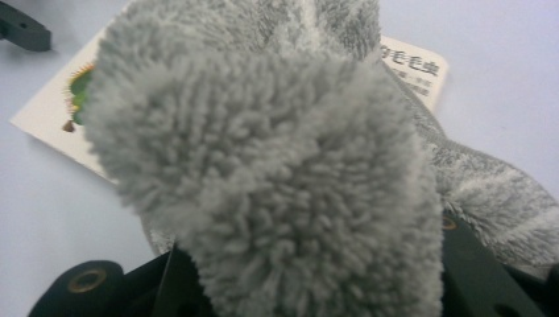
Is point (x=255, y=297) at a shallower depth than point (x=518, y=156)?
yes
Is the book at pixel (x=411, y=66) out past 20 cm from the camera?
no
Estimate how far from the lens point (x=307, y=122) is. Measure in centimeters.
5.3
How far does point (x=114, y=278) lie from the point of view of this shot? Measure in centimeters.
6.2
